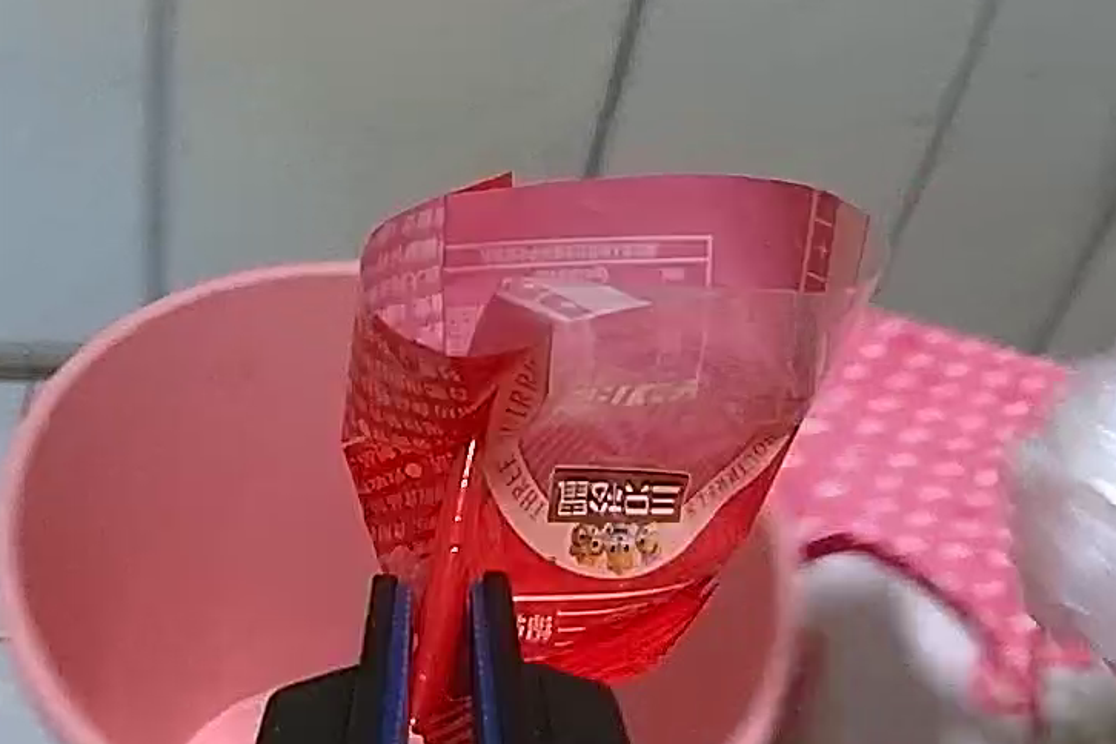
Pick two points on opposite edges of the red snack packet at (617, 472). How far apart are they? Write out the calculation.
True size: about 6.9 cm
Edge pixels: (345, 447), (767, 486)
Apparent size = sqrt((767 - 345)^2 + (486 - 447)^2) = 424 px
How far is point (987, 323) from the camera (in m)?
1.122
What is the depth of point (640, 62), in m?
0.801
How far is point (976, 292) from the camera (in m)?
1.076
